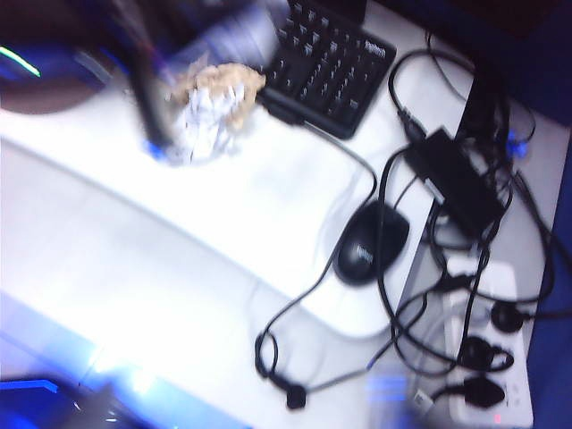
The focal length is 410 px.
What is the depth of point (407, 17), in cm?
61.6
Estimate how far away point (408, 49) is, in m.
0.591
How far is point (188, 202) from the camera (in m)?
0.448
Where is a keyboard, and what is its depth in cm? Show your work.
Position in the image: (328, 67)
Edge pixels: (277, 51), (371, 97)
Apparent size = sqrt((371 - 277)**2 + (97 - 51)**2) = 105 px
Real size ~ 13.1 cm
Depth = focal length * real size / apparent size = 410 * 13.1 / 105 = 51.2 cm
